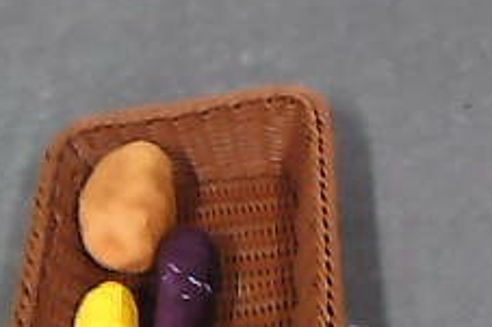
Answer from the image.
To shove the brown potato toward the middle of the image, which side of it do you press on, left or right? -> left
Placing a thin print of this photo face up on a lightbox and looking down, which side would the brown potato appear on: left or right? -> left
